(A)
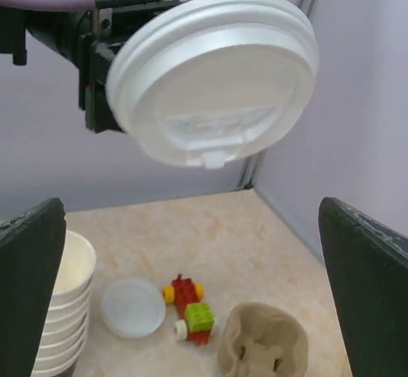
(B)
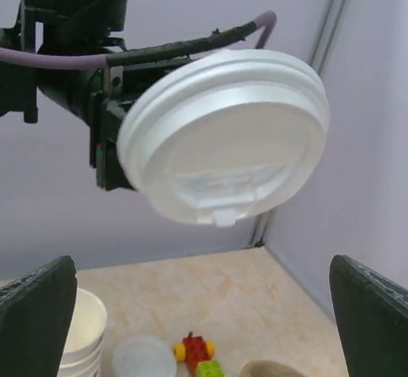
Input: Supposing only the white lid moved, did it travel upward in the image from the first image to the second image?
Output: No
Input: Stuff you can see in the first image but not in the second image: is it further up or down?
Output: Down
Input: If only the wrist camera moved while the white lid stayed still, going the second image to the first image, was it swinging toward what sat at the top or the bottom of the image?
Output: The bottom
